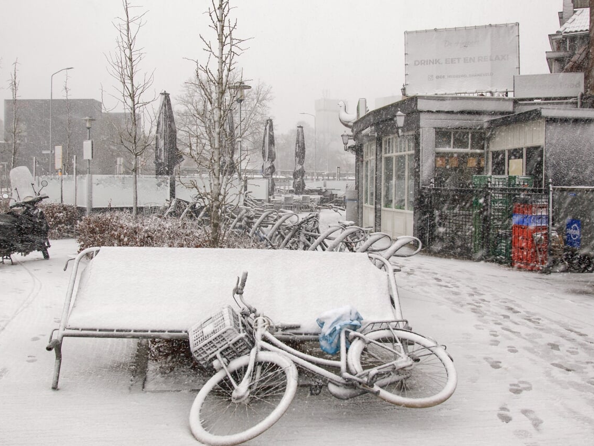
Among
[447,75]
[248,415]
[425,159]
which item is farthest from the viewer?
[447,75]

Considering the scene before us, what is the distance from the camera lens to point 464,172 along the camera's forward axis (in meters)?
13.7

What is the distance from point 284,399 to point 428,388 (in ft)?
3.78

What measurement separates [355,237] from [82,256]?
4065 millimetres

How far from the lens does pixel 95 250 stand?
476cm

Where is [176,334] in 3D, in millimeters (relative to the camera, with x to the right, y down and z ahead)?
(-840, 774, 3954)

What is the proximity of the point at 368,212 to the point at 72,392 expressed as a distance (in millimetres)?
13951

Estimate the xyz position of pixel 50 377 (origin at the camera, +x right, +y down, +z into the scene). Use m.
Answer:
(-1.85, 1.16, 4.27)

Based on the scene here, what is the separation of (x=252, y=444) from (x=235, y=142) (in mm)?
5732

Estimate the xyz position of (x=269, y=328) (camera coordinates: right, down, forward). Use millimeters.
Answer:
(-189, 711, 3836)

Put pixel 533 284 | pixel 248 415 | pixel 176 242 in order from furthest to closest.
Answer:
pixel 533 284 > pixel 176 242 > pixel 248 415

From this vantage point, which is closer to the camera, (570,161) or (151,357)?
(151,357)

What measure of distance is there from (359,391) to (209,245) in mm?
3494

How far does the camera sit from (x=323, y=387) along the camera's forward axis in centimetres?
423

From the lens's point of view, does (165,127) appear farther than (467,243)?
Yes

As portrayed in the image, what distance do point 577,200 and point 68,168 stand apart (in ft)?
97.6

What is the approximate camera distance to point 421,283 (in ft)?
27.9

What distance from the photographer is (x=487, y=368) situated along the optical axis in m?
4.66

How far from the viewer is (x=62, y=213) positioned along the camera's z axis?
13.7 m

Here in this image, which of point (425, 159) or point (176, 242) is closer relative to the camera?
point (176, 242)

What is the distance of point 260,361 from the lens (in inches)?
138

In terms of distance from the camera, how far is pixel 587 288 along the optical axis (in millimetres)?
8223

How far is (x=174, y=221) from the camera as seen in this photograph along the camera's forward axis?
9.23 metres
